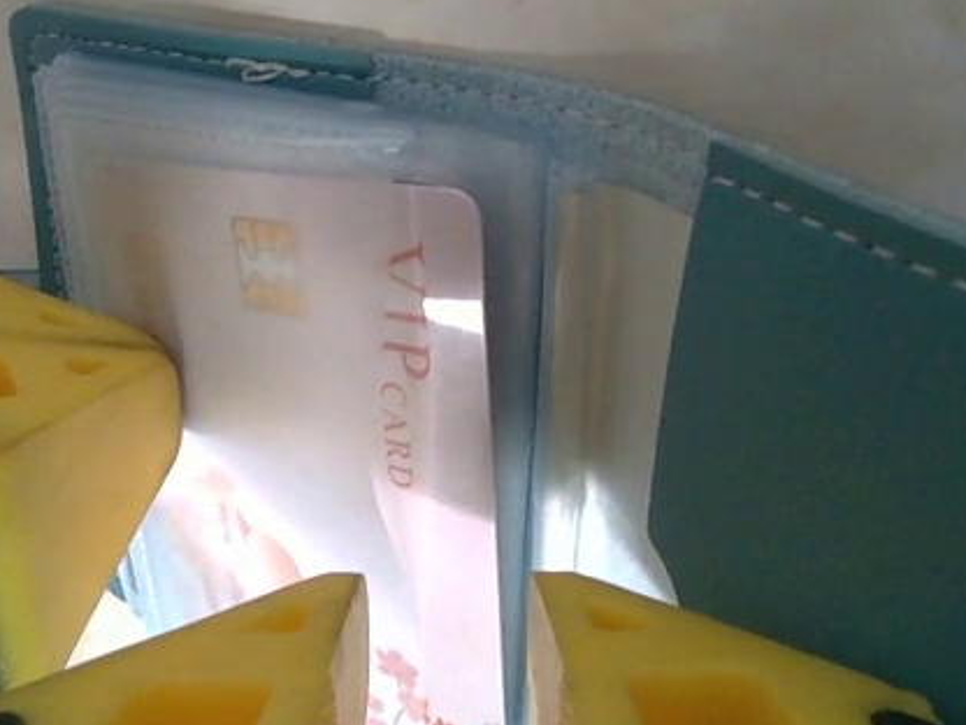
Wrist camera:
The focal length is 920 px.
Lining the jaws up with the card holder at [832, 417] requires a translation of 3.1 cm to the right and 3.0 cm up.
